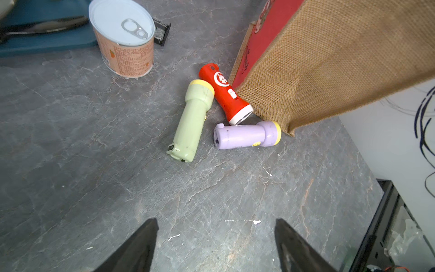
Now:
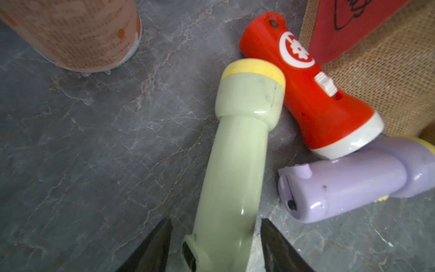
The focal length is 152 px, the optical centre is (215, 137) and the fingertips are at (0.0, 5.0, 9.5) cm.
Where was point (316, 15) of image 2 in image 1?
[238, 66]
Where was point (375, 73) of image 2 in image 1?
[257, 93]
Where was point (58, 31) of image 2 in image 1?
[127, 61]
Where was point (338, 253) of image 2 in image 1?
[242, 173]
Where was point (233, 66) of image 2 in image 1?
[193, 81]
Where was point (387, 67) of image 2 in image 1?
[260, 91]
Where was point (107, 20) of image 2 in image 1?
[145, 59]
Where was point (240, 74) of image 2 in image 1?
[195, 84]
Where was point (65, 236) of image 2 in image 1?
[115, 141]
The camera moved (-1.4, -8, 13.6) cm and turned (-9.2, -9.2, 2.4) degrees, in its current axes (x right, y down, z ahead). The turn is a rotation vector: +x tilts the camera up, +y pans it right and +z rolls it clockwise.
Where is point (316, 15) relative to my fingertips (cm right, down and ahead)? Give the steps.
Same point in image 1: (238, 66)
Lens distortion: small
Without the rotation = (238, 66) rotated by (9.2, 9.2, -2.4) degrees = (263, 28)
Parallax in x = 263 - 316 = -53 px
Pixels from centre = 263 - 215 = 48 px
Depth = (focal length × move right - pixels from centre × move ahead) / parallax = (152 × (-1.4) - 48 × 13.6) / (-53) = (-212.8 - 652.8) / (-53) = -865.6 / (-53) = 16.3 cm
Right of the camera ≈ 10.8 cm
Down from the camera ≈ -12.3 cm
Offset = (right, down, depth) - fingertips = (10.8, -12.3, 16.3) - (0.0, 5.0, 9.5) = (10.8, -17.3, 6.8) cm
Would closing now pinch that exact spot? no
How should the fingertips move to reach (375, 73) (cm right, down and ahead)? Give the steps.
Same point in image 1: (257, 93)
Lens distortion: small
Without the rotation = (257, 93) rotated by (9.2, 9.2, -2.4) degrees = (286, 59)
Parallax in x = 286 - 375 = -89 px
Pixels from centre = 286 - 215 = 71 px
Depth = (focal length × move right - pixels from centre × move ahead) / parallax = (152 × (-1.4) - 71 × 13.6) / (-89) = (-212.8 - 965.6) / (-89) = -1178.4 / (-89) = 13.2 cm
Right of the camera ≈ 13.9 cm
Down from the camera ≈ -5.2 cm
Offset = (right, down, depth) - fingertips = (13.9, -5.2, 13.2) - (0.0, 5.0, 9.5) = (13.9, -10.2, 3.7) cm
Would closing now pinch that exact spot? no
